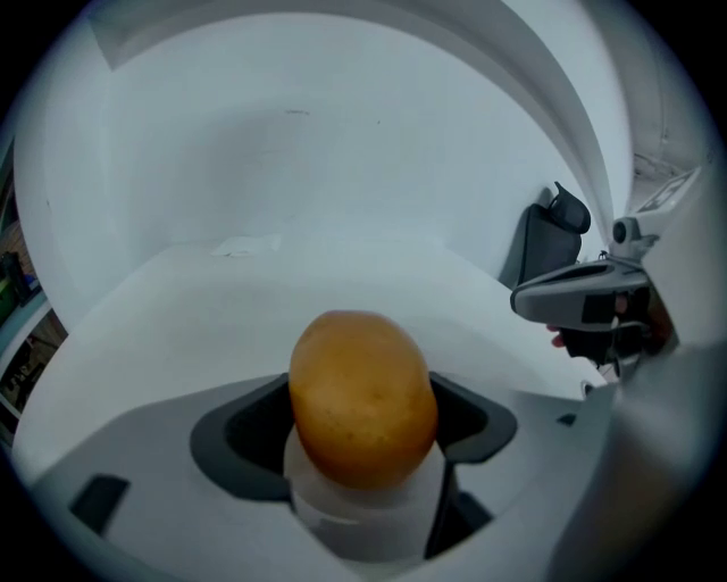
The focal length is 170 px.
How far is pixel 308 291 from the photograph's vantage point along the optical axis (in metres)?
0.222

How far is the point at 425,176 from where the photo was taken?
0.380m

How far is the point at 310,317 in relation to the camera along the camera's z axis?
184 millimetres

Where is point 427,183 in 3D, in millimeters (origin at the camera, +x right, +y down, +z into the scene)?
(168, -282, 391)

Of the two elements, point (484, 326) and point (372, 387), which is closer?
point (372, 387)

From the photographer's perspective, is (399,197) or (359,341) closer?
(359,341)

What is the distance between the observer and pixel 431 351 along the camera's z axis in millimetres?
165

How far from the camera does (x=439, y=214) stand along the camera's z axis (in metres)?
0.450

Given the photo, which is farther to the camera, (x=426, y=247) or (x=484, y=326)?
(x=426, y=247)

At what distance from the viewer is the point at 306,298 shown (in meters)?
0.209

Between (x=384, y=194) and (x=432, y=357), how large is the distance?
0.379 metres

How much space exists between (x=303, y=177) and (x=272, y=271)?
22.6 centimetres

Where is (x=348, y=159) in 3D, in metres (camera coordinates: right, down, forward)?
(-0.034, -0.289, 0.322)

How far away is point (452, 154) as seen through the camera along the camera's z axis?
0.355 metres

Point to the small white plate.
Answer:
(342, 517)

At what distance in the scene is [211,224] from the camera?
0.311 m

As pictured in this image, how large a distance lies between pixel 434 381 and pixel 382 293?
0.548ft

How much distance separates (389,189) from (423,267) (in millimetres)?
214
